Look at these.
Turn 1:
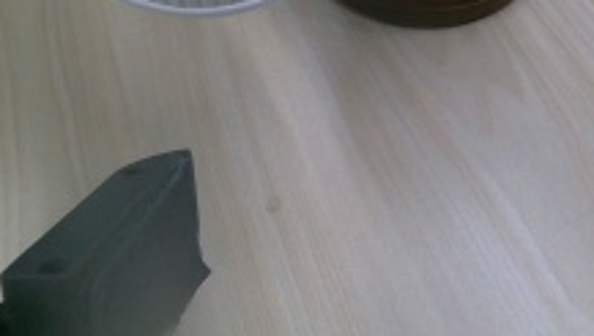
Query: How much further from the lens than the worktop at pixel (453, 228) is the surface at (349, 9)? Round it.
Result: 6 cm.
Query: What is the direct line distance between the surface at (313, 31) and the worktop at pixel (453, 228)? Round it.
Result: 11 cm.
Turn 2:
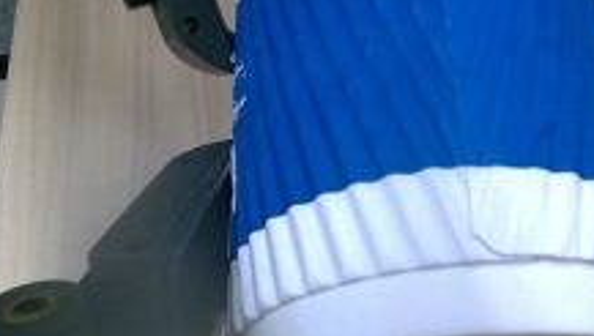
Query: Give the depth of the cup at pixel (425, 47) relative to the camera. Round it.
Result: 7 cm.
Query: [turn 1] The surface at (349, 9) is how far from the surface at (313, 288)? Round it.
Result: 13 cm.
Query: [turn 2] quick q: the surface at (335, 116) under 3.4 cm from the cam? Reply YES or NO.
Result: NO.
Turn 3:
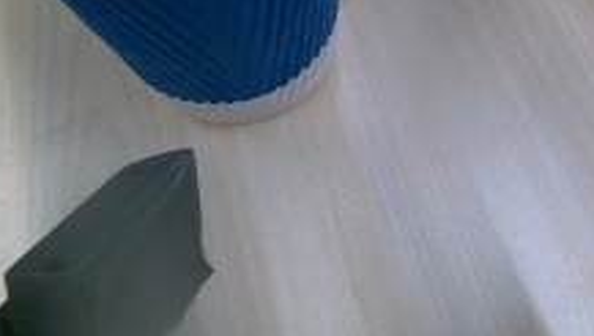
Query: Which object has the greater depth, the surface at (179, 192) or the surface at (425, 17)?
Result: The surface at (425, 17).
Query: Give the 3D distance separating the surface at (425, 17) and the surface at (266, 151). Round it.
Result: 6 cm.
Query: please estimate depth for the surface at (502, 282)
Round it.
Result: 14 cm.
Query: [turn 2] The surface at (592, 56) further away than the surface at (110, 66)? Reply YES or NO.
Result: NO.
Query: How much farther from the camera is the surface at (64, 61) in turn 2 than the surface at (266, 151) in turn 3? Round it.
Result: 11 cm.
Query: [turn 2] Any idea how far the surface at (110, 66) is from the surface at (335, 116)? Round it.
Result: 22 cm.
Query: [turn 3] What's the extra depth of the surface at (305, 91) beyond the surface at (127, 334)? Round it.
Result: 9 cm.
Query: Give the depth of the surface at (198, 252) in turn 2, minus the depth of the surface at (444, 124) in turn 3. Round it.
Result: -8 cm.
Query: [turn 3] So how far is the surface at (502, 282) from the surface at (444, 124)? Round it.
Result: 5 cm.
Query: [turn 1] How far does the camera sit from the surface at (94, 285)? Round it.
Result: 7 cm.
